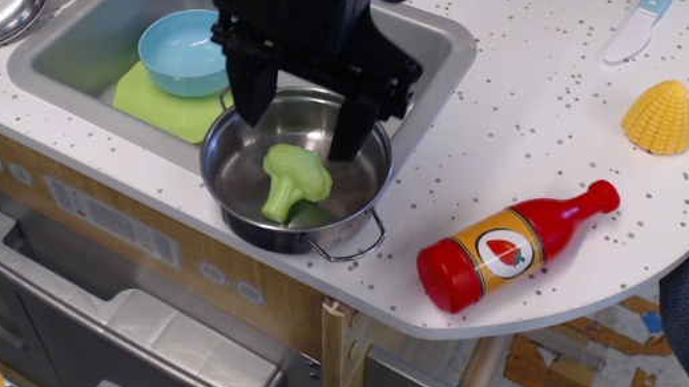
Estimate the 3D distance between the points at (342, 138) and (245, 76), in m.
0.054
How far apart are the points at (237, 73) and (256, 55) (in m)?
0.014
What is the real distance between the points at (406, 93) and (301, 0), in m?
0.065
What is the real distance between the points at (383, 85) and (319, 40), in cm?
3.6
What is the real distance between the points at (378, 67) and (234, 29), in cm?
7.2
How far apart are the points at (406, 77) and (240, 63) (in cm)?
7.9
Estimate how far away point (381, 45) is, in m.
0.361
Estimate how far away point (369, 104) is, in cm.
35.8
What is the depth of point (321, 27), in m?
0.343
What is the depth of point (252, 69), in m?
0.377
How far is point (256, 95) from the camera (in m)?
0.399
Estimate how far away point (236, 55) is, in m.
0.372
